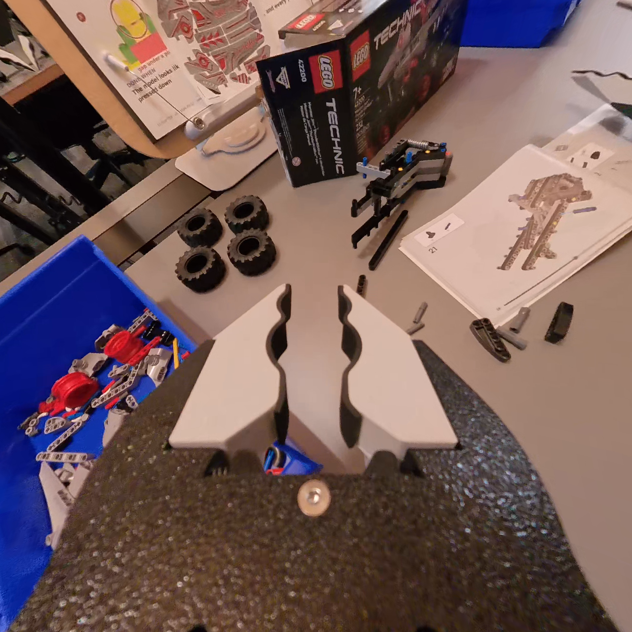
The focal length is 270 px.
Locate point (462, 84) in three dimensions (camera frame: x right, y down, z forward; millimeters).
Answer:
(223, -352, 403)

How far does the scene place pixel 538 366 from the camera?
21.3 cm

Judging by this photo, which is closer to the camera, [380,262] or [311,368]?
[311,368]

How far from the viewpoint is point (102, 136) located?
2.159 meters

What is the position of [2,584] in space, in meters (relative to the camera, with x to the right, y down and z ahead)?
(-0.211, 0.181, 0.178)

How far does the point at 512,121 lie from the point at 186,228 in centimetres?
44.9

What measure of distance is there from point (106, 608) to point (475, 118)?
0.512 meters

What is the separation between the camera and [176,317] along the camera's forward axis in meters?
0.316

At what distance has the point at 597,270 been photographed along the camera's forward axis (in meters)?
0.237

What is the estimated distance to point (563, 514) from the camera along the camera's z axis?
172mm

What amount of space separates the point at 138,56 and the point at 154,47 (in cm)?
2.0

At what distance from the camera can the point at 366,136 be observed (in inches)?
13.15

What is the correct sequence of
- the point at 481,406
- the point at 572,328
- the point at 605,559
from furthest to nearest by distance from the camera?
the point at 572,328, the point at 605,559, the point at 481,406

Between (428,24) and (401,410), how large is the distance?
18.01 inches

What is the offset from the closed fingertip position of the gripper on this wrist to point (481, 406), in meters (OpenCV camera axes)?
(0.045, 0.039, -0.081)

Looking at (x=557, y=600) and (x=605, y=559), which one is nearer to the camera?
(x=557, y=600)

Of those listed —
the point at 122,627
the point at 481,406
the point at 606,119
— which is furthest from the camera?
the point at 606,119

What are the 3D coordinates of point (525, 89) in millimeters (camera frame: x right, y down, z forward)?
(290, -313, 367)

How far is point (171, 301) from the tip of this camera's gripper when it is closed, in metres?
0.253

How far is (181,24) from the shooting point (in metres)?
0.274

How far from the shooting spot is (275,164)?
1.359ft

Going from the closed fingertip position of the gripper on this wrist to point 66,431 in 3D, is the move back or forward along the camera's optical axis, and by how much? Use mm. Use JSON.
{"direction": "forward", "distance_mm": 117}

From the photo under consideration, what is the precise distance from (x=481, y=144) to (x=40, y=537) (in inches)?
23.69

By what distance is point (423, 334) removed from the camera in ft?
0.803

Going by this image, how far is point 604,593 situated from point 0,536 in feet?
1.331

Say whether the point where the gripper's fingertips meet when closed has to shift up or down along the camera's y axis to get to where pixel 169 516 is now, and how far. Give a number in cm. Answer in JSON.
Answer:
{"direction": "down", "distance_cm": 5.0}

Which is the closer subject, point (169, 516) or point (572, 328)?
point (169, 516)
